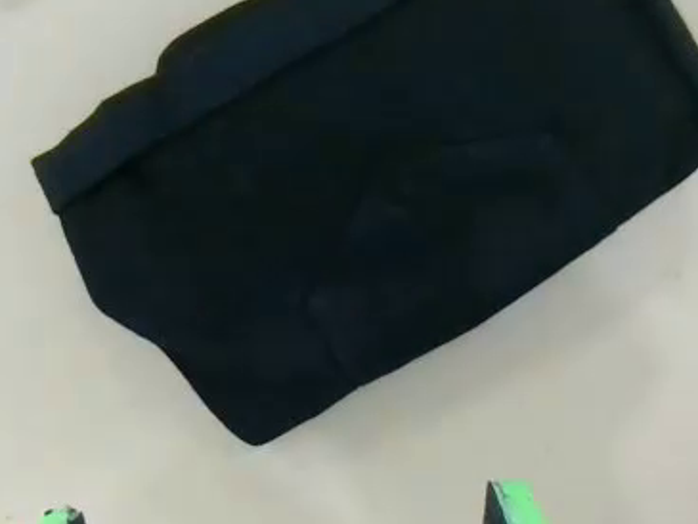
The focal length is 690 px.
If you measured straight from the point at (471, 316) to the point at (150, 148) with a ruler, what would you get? 0.144 m
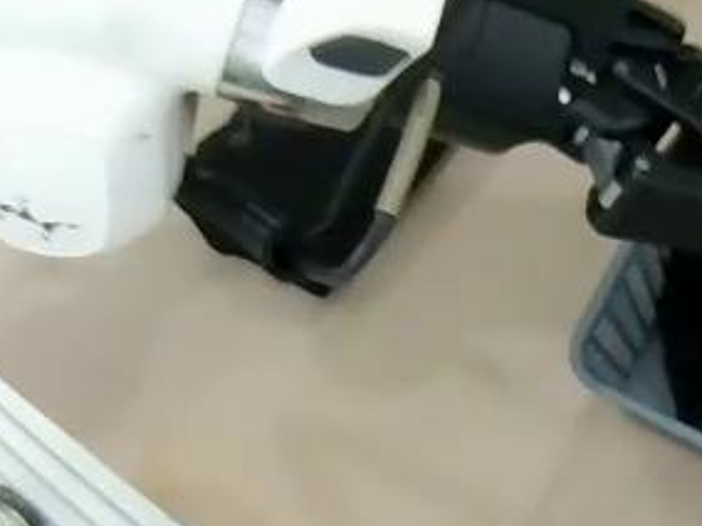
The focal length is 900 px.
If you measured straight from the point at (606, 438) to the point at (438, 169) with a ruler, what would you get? 0.238 m
